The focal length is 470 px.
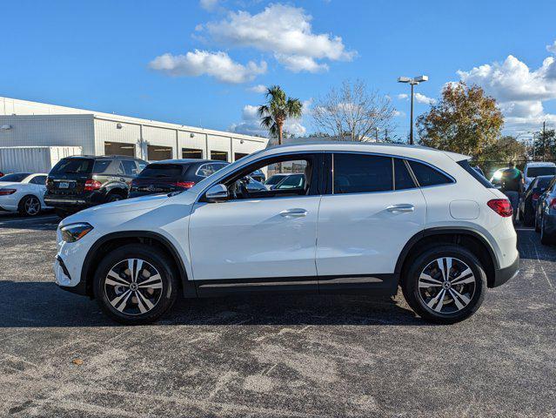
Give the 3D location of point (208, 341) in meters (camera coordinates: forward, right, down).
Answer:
(4.17, -0.62, 1.18)

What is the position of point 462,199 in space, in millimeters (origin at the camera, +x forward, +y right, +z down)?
(4430, 1749, -87)

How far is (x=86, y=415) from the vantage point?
2.97 metres

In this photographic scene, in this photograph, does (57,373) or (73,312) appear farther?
(73,312)

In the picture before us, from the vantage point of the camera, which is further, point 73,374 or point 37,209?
point 37,209

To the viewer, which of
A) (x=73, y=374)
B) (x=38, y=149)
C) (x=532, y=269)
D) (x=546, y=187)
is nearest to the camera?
(x=73, y=374)

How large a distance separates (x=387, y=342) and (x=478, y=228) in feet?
4.55

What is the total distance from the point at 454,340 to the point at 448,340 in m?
0.05

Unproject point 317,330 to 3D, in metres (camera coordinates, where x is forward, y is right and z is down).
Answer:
(4.43, 0.37, 1.15)

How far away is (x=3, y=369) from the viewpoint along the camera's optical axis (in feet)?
12.0

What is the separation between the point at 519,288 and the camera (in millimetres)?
5902

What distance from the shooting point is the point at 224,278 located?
4.43 meters

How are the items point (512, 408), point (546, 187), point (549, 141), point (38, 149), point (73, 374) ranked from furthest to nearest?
1. point (549, 141)
2. point (38, 149)
3. point (546, 187)
4. point (73, 374)
5. point (512, 408)

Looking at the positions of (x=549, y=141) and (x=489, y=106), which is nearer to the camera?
(x=489, y=106)

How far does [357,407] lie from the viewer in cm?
304

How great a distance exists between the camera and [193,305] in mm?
5234

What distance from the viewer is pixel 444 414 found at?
295 centimetres

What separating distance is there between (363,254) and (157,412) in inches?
89.1

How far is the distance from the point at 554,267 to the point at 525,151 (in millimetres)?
68251

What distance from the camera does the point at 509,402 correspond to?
3088mm

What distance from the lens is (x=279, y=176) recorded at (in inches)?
637

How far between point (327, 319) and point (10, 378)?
280 cm

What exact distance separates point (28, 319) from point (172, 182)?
5.48m
